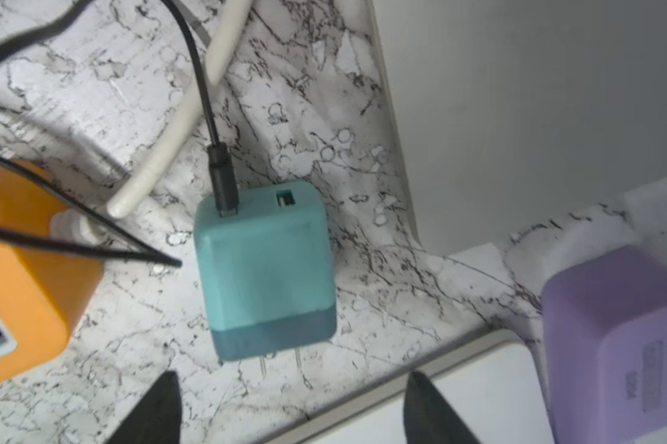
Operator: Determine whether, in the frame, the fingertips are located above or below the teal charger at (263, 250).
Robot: below
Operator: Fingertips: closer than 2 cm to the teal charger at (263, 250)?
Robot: no
